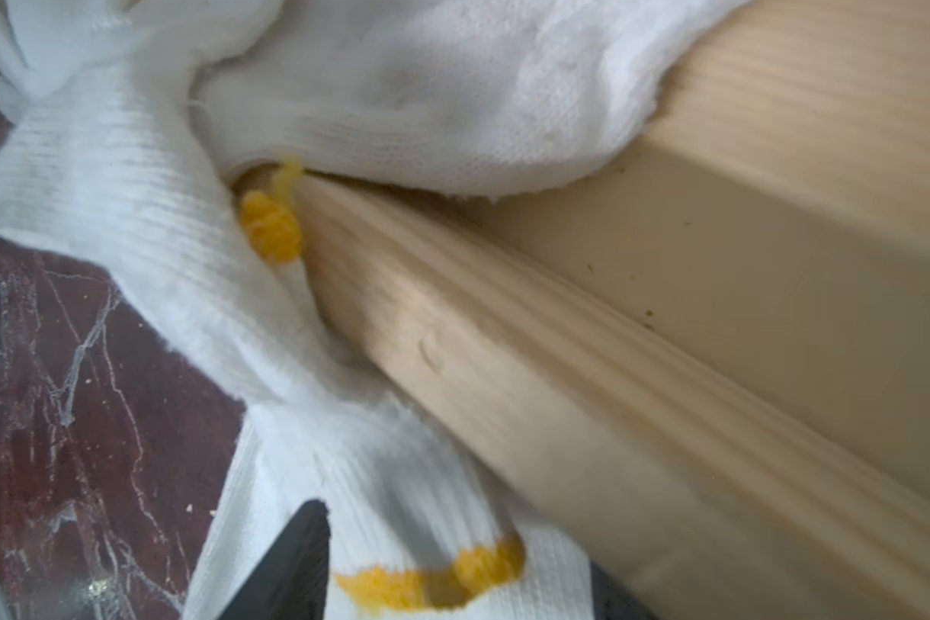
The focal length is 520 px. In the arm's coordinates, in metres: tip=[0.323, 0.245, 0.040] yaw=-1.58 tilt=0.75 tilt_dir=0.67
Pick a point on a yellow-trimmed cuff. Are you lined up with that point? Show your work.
Yellow-trimmed cuff: pixel (431, 583)
Going straight down, the gripper lands at: (458, 527)
Offset right in the image ≈ -0.005 m
Offset up in the image ≈ -0.010 m
Image right, in the arm's axes = (cos(yaw), sin(yaw)) = (cos(-1.58), sin(-1.58)) = (-0.009, -1.000)
Image up, in the arm's axes = (-sin(yaw), cos(yaw)) = (1.000, -0.009)
Move = offset right × image right + offset up × image up = -0.005 × (-0.009, -1.000) + (-0.010) × (1.000, -0.009) = (-0.010, 0.005) m
Goal = tip + move = (0.323, 0.245) + (-0.010, 0.005) = (0.313, 0.250) m
Length of the move = √((-0.010)² + 0.005²) = 0.011 m
Lined up (within 0.02 m)? 0.011 < 0.02, so yes
